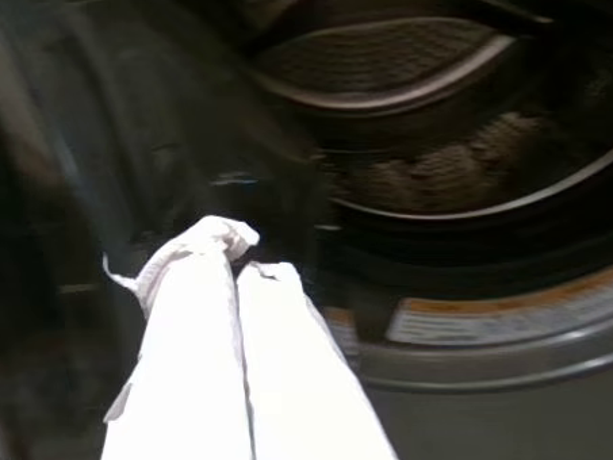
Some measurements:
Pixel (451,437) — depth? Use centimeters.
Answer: 71.3 centimeters
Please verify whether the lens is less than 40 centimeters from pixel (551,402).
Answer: nope
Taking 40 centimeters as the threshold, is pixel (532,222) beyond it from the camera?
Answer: yep
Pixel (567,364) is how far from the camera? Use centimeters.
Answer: 68.9 centimeters
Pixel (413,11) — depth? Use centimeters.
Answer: 106.9 centimeters
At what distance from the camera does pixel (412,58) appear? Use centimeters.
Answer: 108.3 centimeters
